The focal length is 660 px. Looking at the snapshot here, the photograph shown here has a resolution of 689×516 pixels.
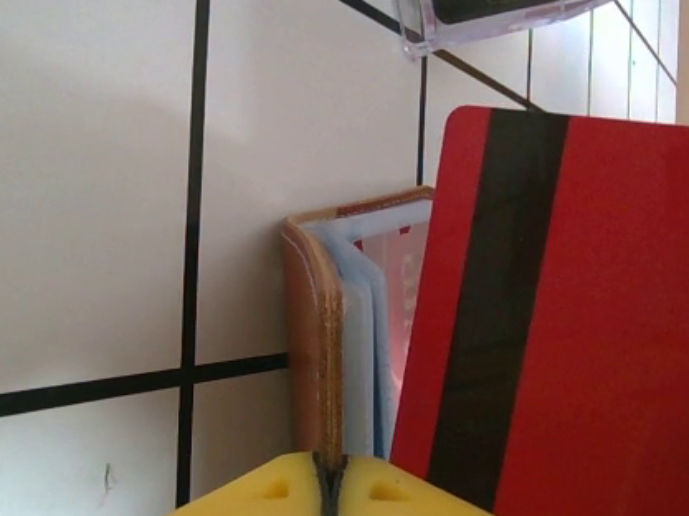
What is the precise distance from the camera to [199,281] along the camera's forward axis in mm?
143

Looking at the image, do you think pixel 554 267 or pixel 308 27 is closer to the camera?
pixel 554 267

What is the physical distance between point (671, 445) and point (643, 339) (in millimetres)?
14

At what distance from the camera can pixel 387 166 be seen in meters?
0.205

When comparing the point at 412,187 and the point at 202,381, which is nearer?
the point at 202,381

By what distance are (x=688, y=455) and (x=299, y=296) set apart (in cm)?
9.3

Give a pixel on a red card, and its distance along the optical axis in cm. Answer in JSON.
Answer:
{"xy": [655, 316], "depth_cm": 8.5}

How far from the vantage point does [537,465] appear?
0.307ft

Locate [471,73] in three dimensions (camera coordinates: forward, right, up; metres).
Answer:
(0.252, 0.049, 0.071)

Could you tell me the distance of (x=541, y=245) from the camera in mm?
91

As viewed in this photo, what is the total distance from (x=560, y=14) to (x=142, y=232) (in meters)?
0.145

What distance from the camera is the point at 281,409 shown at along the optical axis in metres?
0.168

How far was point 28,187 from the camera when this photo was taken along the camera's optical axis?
0.361 feet

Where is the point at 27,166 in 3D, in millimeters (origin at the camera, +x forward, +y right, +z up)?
(110, -54, 16)

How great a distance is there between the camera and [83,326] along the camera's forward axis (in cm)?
11.9

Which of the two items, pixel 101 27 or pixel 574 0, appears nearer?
pixel 101 27

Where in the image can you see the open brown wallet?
(318,333)

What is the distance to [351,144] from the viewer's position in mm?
188

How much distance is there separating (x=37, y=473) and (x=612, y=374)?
0.096 metres
